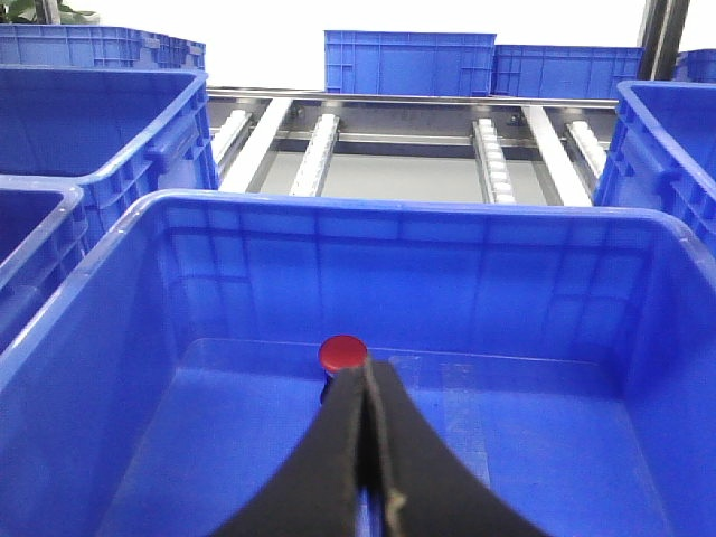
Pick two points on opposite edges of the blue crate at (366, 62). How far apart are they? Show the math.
Physical size ≈ 42.4 cm
Edge pixels: (326, 61), (491, 65)
Size in pixels = sqrt((491 - 326)^2 + (65 - 61)^2) = 165 px
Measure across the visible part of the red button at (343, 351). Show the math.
Physical size ≈ 3.7 cm
Edge pixels: (319, 358), (364, 346)
Size in pixels = sqrt((364 - 319)^2 + (358 - 346)^2) = 47 px
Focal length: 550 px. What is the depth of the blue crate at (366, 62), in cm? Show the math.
Distance from the camera = focal length * physical size / size in pixels = 550 * 42.4 / 165 = 141.3 cm
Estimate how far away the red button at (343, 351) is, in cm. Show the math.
Distance from the camera = focal length * physical size / size in pixels = 550 * 3.7 / 47 = 43.3 cm
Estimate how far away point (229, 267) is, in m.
0.492
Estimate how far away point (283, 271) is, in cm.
48.8
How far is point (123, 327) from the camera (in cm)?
41.3
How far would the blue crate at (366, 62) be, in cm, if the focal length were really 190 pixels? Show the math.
Distance from the camera = focal length * physical size / size in pixels = 190 * 42.4 / 165 = 48.8 cm
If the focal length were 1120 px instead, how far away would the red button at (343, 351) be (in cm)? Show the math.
Distance from the camera = focal length * physical size / size in pixels = 1120 * 3.7 / 47 = 88.2 cm
